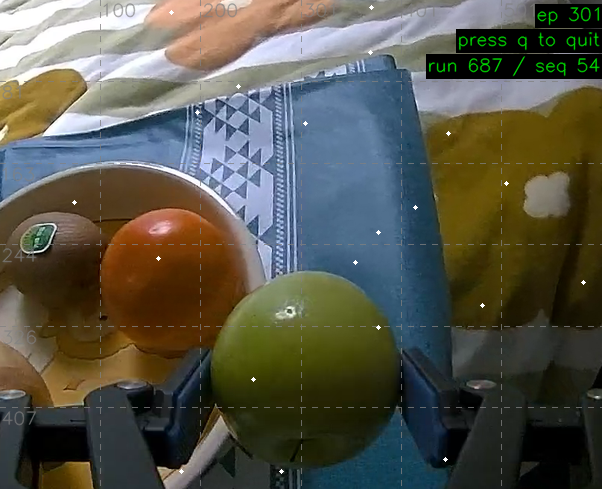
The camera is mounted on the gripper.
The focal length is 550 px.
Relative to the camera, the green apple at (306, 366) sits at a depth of 11.5 cm.
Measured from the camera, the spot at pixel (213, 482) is 21.1 cm away.
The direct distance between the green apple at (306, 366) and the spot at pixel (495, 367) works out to 40.3 cm.
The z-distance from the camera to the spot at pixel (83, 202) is 29.0 cm.
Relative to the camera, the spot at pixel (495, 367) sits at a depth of 47.0 cm.
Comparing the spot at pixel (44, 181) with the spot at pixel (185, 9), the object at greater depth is the spot at pixel (185, 9).
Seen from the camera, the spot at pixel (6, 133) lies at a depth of 70.6 cm.
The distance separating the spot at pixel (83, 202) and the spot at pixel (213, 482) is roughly 16.6 cm.
